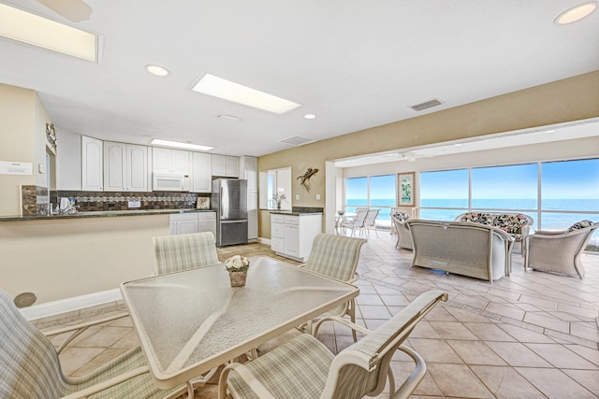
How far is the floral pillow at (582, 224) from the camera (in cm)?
342.3
